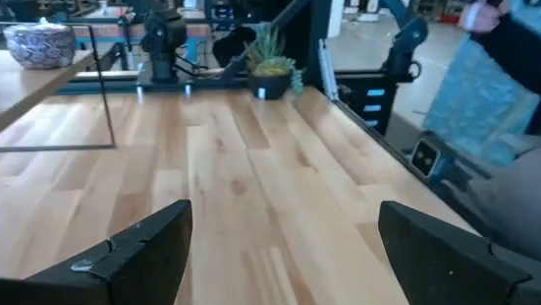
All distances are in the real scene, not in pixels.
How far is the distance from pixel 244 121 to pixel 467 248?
0.56 m

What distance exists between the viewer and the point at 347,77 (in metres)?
0.87

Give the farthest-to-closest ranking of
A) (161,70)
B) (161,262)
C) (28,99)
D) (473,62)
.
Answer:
1. (473,62)
2. (161,70)
3. (28,99)
4. (161,262)

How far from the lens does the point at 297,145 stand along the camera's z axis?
1.777 ft

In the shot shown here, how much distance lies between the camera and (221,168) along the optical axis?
460mm

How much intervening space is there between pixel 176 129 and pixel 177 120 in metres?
0.04

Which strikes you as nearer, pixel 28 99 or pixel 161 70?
pixel 28 99

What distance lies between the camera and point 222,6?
5.785ft

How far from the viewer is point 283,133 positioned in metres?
0.58

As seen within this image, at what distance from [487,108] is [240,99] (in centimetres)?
250.4

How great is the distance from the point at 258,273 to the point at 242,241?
4.4 centimetres

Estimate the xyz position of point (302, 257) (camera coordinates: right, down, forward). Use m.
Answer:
(0.033, 0.107, 0.322)

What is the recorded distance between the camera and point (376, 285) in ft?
0.97

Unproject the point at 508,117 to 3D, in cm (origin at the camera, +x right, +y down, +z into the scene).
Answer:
(172.5, -25.2, 237.4)

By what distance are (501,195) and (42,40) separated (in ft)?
3.19

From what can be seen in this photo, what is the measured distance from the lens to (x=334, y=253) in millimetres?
329

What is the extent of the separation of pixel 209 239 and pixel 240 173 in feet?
0.44

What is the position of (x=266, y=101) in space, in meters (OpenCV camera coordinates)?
(-0.010, -0.112, 0.713)

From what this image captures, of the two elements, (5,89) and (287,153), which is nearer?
(5,89)

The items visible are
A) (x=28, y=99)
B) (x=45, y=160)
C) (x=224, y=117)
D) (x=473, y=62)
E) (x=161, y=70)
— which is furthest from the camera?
(x=473, y=62)

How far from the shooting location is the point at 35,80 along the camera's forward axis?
1.003 ft

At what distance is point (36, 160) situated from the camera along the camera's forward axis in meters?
0.45

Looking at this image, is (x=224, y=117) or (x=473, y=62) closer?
(x=224, y=117)
